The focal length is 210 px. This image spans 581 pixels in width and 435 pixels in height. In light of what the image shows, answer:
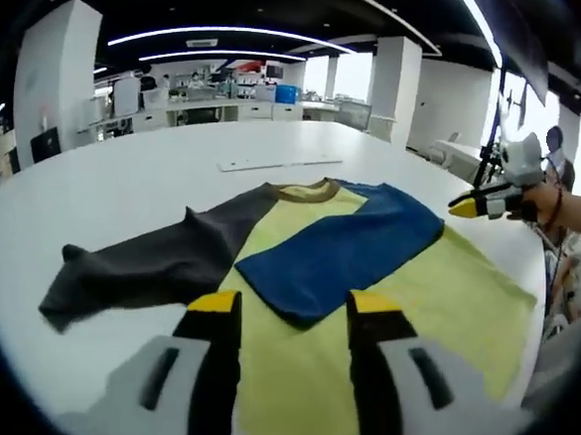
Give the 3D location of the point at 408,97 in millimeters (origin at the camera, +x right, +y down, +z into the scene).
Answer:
(2497, -2478, 3358)

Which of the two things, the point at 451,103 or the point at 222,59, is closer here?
the point at 451,103

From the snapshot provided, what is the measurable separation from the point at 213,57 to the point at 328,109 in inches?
195.40

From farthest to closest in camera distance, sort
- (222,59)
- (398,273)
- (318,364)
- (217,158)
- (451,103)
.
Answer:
(222,59) > (451,103) > (217,158) > (398,273) > (318,364)

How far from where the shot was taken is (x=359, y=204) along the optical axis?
0.32 metres

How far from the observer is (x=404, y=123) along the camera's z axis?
3.69 meters

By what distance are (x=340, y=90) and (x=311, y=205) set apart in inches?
253.49

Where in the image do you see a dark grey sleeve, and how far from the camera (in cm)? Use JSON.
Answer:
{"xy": [139, 265], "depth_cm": 16.2}

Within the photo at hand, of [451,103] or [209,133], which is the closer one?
[209,133]

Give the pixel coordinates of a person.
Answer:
[555,146]

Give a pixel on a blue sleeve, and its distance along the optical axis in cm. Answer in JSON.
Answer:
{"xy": [348, 250], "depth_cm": 22.4}

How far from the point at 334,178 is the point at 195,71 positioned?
6.55m

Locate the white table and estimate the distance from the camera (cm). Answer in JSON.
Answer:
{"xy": [113, 186], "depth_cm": 30.2}

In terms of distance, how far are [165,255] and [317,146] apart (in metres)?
0.53

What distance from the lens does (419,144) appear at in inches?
165.31

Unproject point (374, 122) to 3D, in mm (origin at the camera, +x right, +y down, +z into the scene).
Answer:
(1548, -1715, 3326)

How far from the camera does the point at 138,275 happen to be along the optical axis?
0.472 ft

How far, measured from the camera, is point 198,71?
4573 millimetres

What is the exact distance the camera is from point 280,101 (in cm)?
246.4

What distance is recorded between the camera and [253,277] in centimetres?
18.2

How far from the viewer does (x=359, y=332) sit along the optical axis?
78 mm

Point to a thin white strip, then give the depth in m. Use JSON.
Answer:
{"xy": [278, 163], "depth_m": 0.444}
